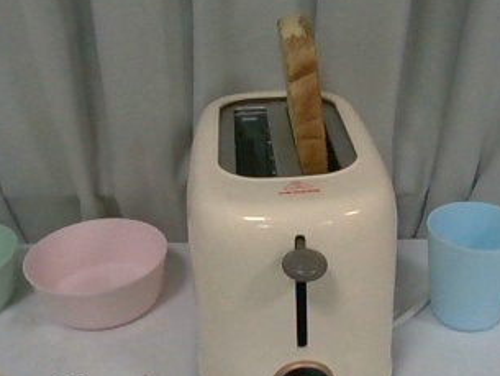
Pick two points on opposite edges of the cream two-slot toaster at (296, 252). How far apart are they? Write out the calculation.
True span ≈ 12.3 cm
Endpoints: (190, 252), (395, 252)
Span in pixels = 395 - 190 = 205 px
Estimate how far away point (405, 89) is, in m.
0.550
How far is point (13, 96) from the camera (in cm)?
55.5
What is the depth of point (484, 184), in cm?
59.8
